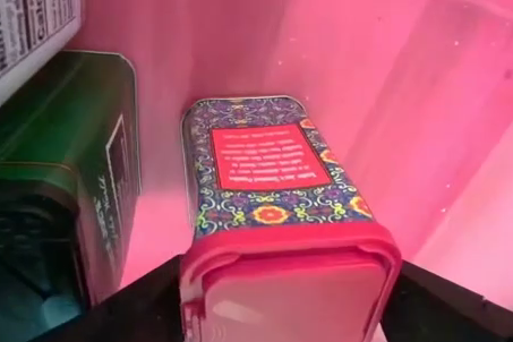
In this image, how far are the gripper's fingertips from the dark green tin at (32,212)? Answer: About 2.8 inches from the dark green tin at (32,212).
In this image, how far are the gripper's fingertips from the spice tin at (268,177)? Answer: About 1.2 inches from the spice tin at (268,177).
